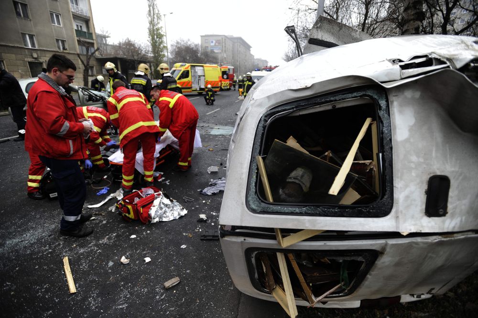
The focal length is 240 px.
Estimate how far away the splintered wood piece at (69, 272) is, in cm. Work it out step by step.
Opposite edges: (64, 256), (73, 293)
Physical size ≈ 36.2 cm
Apparent size = √((73 − 64)² + (293 − 256)²) = 38 px
Distance = focal length × physical size / apparent size = 240 × 36.2 / 38 = 228.6 cm
